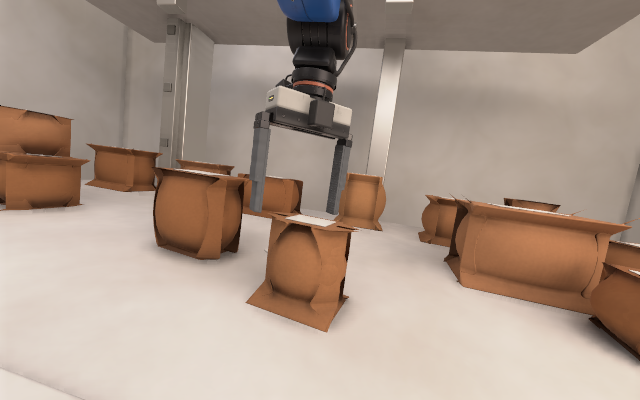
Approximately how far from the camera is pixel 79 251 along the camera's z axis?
0.48 m

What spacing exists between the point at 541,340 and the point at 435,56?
1894 millimetres

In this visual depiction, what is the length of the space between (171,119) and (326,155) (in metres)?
1.05

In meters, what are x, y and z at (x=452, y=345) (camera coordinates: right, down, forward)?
(0.176, 0.193, 0.338)

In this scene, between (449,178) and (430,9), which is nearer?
(430,9)

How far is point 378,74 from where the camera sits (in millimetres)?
1852

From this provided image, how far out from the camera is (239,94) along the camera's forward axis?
209.3cm

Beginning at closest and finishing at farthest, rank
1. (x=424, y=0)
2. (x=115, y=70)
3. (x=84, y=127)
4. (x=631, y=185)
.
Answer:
1. (x=424, y=0)
2. (x=631, y=185)
3. (x=84, y=127)
4. (x=115, y=70)

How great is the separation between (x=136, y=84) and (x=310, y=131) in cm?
267.6

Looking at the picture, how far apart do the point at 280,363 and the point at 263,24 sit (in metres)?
1.63

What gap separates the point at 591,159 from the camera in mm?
1618

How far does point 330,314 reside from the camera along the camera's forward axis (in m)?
0.35

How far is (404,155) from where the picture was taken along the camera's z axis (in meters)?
1.86

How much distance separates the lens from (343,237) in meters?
0.36

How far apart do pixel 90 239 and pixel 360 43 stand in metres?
1.53

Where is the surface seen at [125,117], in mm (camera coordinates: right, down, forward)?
(-1795, -761, 2349)

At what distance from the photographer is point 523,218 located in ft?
1.71

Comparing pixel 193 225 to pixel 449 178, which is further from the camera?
pixel 449 178

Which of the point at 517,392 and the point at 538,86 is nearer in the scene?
the point at 517,392

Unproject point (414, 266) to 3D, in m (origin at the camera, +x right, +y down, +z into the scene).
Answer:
(0.240, 0.169, 0.646)

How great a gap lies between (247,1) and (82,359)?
148.0 cm

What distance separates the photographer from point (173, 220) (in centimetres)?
49.5

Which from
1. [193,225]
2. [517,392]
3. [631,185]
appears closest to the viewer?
[517,392]
